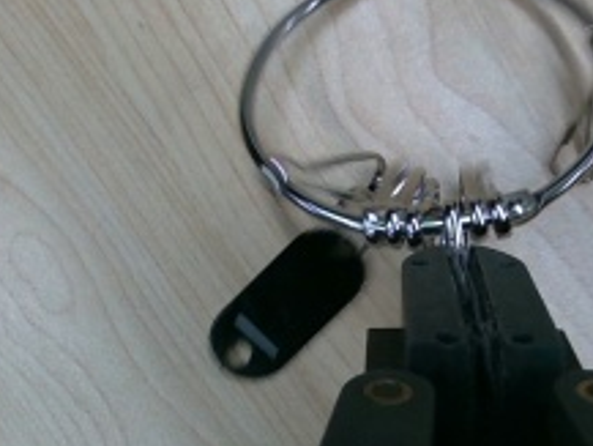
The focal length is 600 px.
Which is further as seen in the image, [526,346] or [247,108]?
[247,108]

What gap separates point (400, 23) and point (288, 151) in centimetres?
4.6

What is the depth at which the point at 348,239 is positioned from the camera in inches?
6.21

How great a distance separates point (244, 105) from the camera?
0.545 ft

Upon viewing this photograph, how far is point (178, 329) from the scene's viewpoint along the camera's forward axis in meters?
0.164

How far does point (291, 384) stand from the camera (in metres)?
0.158

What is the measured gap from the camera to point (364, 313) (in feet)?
0.511

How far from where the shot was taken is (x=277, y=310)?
160 millimetres

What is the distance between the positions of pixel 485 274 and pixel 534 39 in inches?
3.29

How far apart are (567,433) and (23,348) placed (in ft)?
0.493

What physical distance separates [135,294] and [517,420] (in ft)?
0.384

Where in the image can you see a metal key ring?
(430, 80)

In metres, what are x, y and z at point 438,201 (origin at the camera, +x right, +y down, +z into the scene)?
(0.038, -0.006, 0.154)

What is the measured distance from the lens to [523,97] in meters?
0.152

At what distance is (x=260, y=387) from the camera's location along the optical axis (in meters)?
0.159

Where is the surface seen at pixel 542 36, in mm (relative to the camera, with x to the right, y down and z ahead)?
(66, -50, 152)

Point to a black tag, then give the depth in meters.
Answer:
(285, 302), 0.159 meters

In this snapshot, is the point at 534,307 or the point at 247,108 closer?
the point at 534,307

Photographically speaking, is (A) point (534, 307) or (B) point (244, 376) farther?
(B) point (244, 376)
